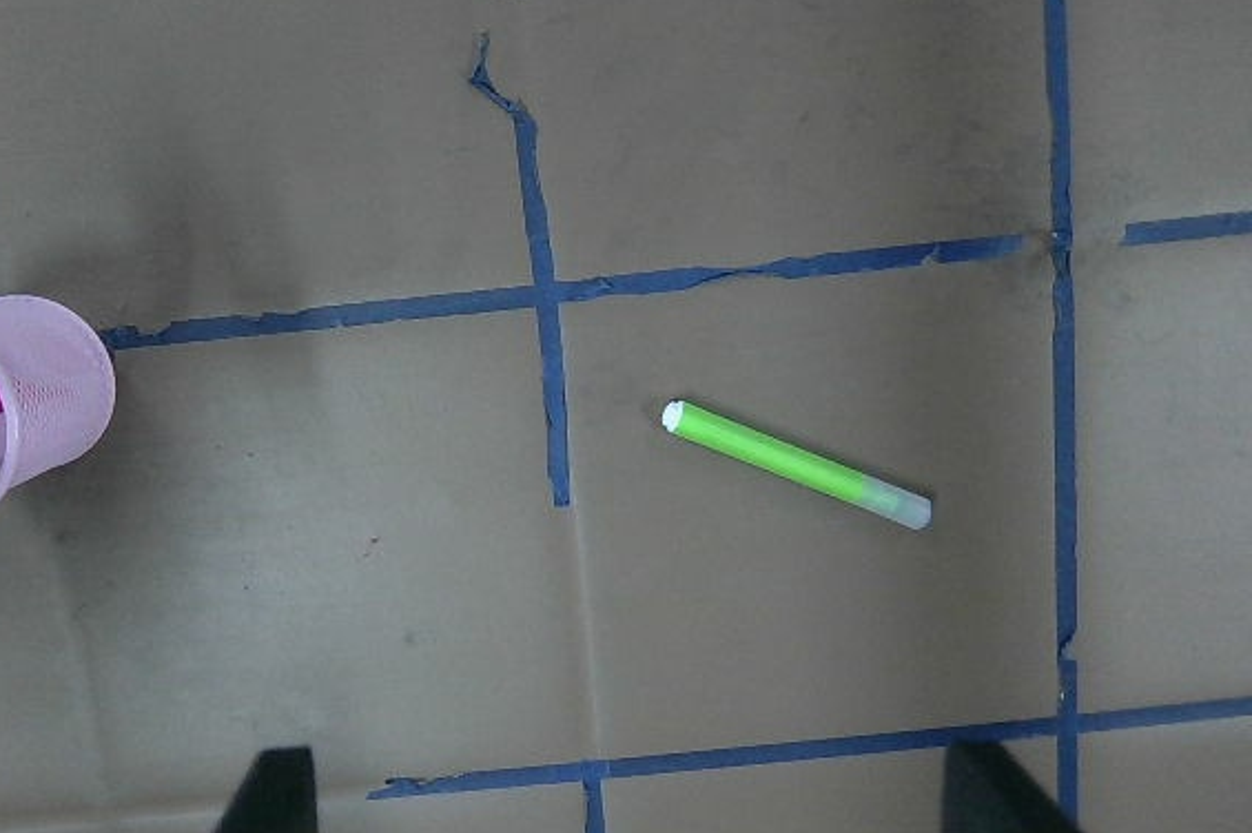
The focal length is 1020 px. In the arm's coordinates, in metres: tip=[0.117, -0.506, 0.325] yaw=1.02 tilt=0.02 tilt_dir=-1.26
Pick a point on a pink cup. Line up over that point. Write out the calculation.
Pink cup: at (23, 344)
Going straight down, the gripper lands at: (584, 442)
Offset right in the picture ~ -0.227 m
Offset up in the picture ~ 0.054 m
Picture right, in the arm's axes = (cos(yaw), sin(yaw)) = (cos(1.02), sin(1.02)) = (0.523, 0.852)
Picture up, in the arm's axes = (-sin(yaw), cos(yaw)) = (-0.852, 0.523)
Move = offset right * picture right + offset up * picture up = -0.227 * (0.523, 0.852) + 0.054 * (-0.852, 0.523) = (-0.165, -0.165) m
Target = tip + move = (0.117, -0.506) + (-0.165, -0.165) = (-0.048, -0.671) m
Length of the move = sqrt((-0.165)**2 + (-0.165)**2) = 0.233 m
Lined up before the move (within 0.02 m)? 0.233 >= 0.02, so no
